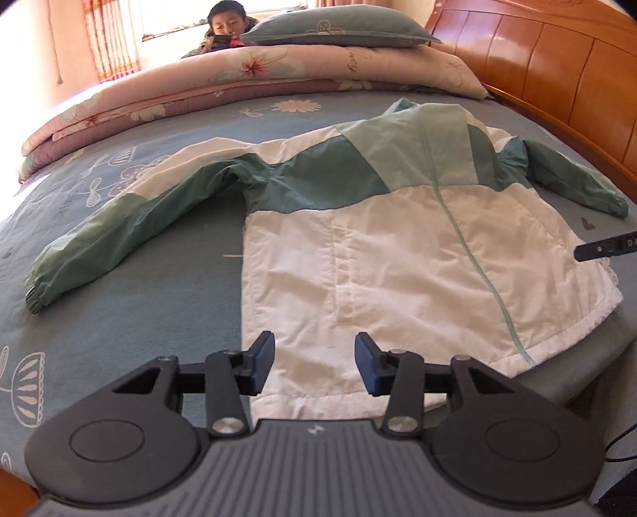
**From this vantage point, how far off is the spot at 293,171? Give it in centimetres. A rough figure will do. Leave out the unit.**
40

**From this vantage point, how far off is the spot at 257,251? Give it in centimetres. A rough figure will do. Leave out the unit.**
32

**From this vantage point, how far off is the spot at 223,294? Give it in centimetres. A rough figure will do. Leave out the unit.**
30

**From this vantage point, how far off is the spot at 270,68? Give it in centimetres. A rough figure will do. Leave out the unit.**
76

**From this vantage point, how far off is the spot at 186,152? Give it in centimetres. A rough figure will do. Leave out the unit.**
41

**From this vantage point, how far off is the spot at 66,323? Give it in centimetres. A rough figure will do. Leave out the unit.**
27

